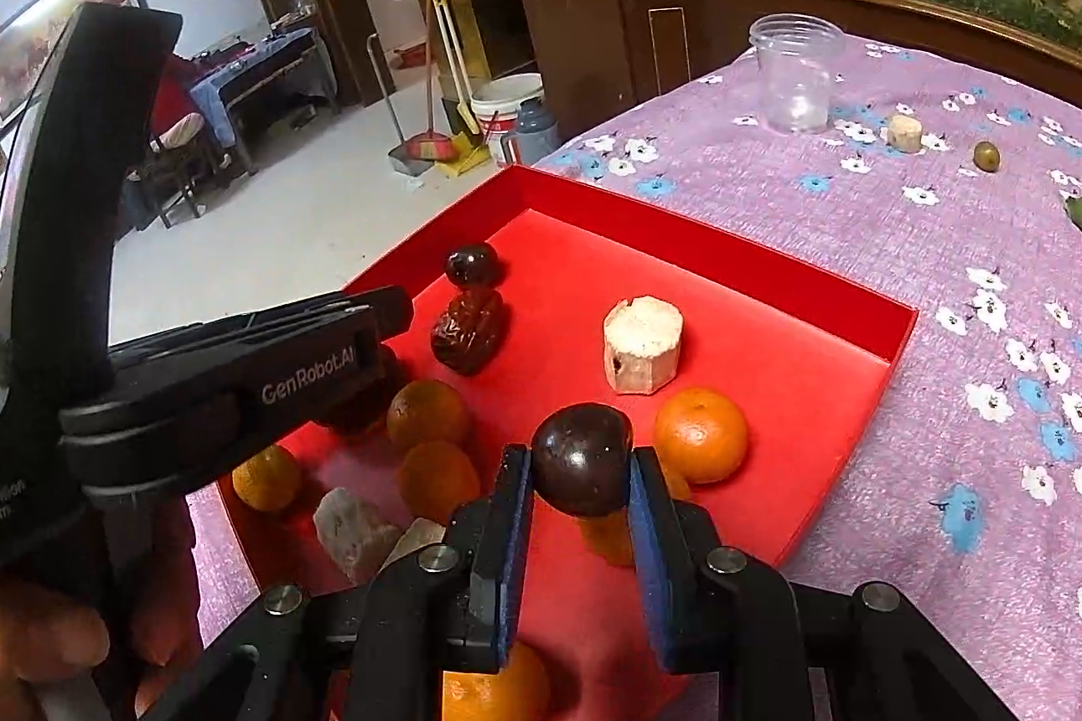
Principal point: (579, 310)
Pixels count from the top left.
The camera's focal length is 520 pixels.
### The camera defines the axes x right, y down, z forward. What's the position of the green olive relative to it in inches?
[12.7, -5.3, 11.4]

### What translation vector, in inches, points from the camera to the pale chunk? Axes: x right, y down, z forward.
[10.1, -5.9, 12.4]

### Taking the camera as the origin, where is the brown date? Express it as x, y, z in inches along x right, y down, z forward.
[-1.8, 0.0, 8.9]

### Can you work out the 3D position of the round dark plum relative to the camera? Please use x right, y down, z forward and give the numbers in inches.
[0.1, 1.2, 4.4]

